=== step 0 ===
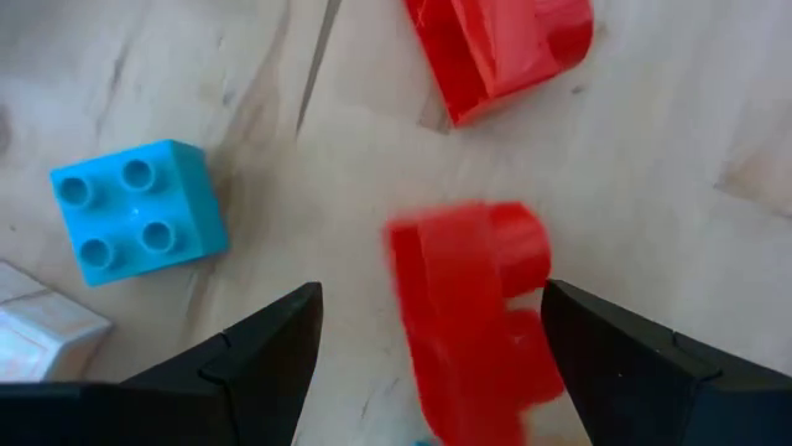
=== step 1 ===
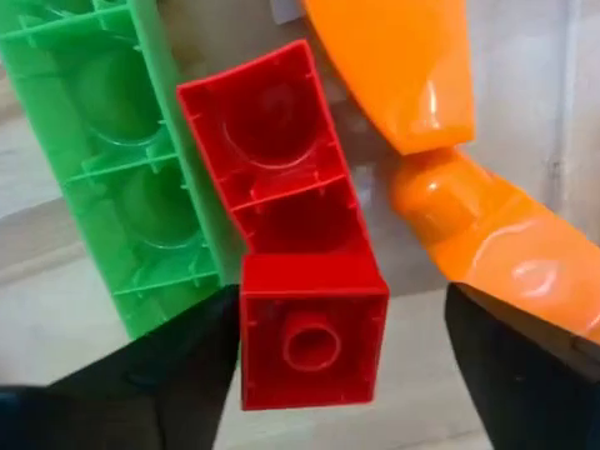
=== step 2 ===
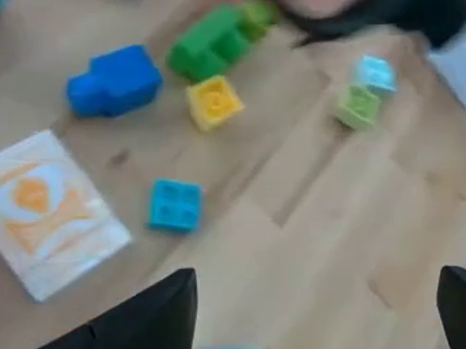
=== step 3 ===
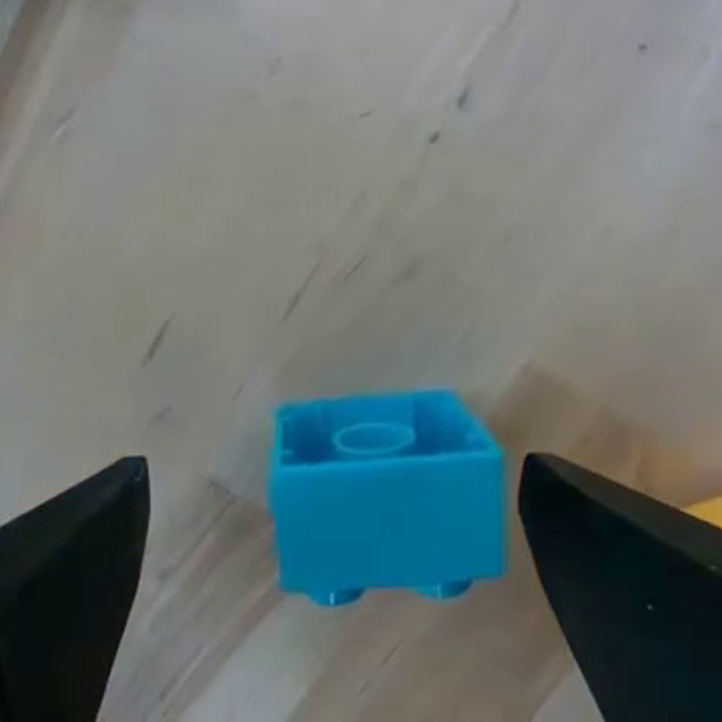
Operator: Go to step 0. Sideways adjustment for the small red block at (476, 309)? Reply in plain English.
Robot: 0.8 centimetres to the right, roughly.
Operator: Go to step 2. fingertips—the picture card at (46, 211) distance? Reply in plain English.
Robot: The picture card at (46, 211) is 22.4 centimetres away.
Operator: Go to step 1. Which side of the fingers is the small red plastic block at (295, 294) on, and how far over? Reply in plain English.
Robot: My estimate is 1.3 centimetres to the left.
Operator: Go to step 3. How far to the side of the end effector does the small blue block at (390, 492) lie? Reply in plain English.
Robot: 0.5 centimetres to the right or so.
